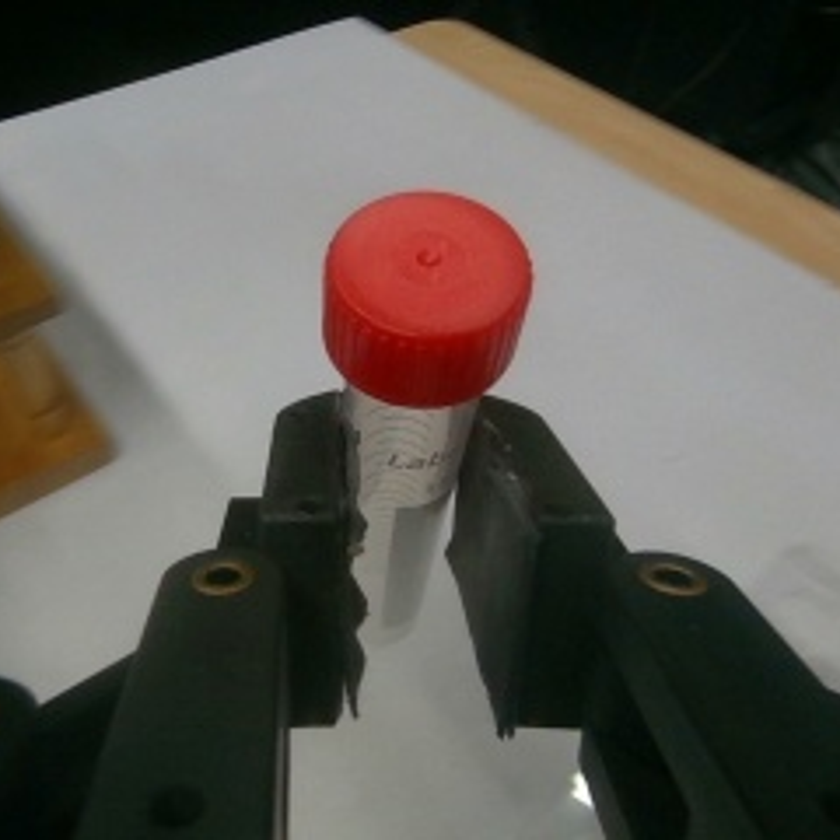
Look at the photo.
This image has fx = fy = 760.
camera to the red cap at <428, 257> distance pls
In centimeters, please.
It's about 6.4 cm away.
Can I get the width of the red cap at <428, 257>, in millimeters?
It's about 16 mm across.
